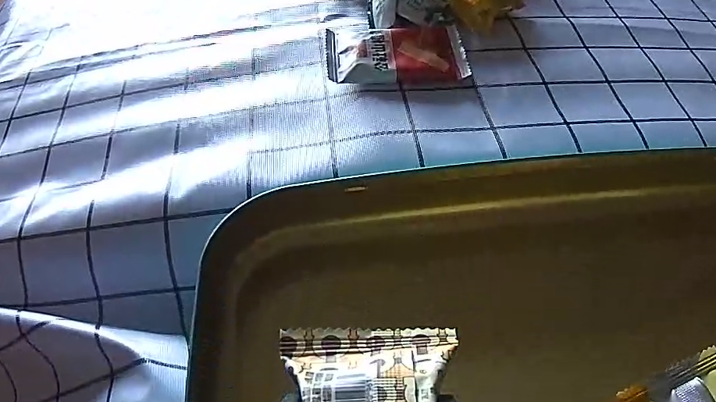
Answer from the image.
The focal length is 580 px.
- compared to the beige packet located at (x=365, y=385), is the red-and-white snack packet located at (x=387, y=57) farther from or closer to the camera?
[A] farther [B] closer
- [A] farther
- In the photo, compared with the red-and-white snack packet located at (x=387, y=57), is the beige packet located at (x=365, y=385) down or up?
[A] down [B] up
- [A] down
